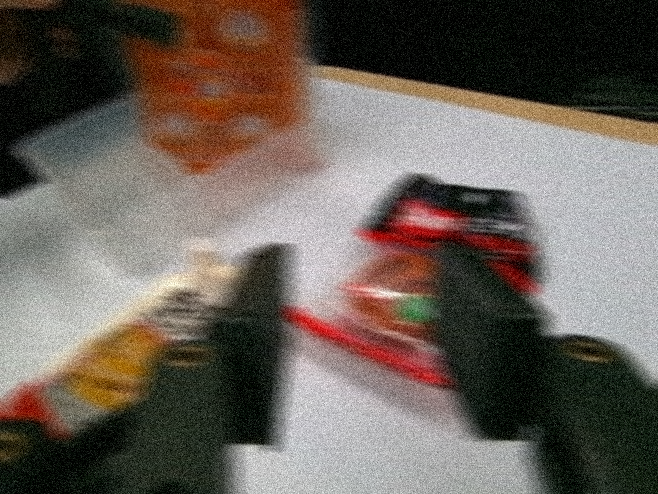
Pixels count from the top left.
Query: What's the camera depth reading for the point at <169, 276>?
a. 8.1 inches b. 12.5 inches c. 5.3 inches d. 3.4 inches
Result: b
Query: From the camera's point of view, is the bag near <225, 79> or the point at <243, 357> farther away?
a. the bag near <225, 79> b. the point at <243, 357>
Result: a
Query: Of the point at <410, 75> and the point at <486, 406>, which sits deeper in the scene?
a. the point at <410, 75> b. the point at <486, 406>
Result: a
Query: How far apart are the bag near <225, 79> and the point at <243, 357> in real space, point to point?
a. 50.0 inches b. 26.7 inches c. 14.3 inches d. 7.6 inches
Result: c
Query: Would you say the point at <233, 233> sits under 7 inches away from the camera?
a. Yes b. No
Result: b
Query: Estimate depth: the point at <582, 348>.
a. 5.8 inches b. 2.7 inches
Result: b
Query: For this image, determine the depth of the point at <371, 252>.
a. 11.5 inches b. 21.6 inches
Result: a
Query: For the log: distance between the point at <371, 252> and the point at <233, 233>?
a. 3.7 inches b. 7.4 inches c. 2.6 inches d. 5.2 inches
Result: d
